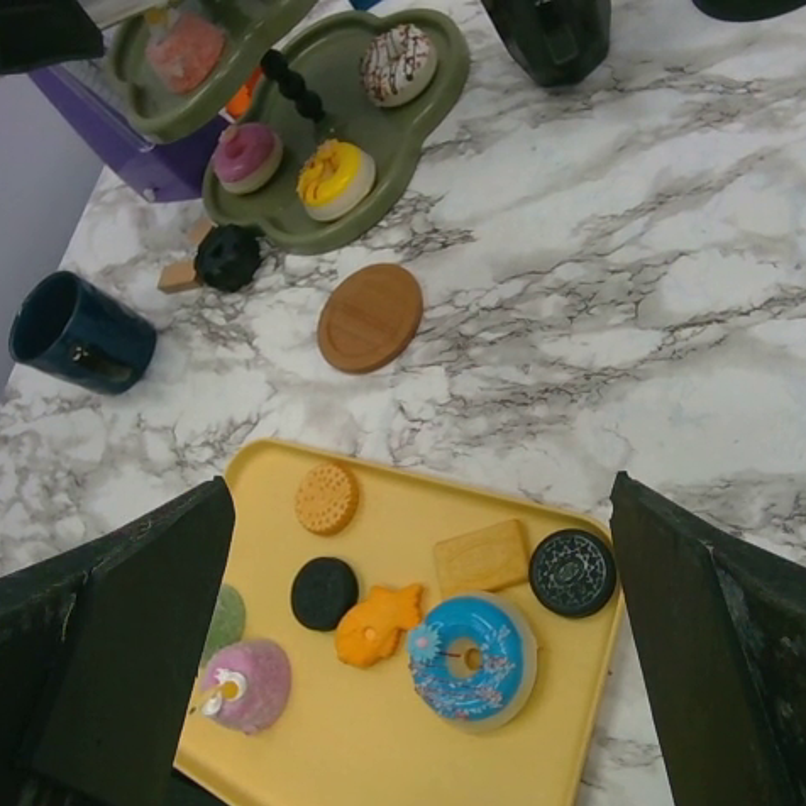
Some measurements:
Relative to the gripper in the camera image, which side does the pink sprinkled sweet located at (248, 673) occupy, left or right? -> Left
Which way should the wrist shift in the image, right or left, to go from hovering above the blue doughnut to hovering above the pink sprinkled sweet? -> Left
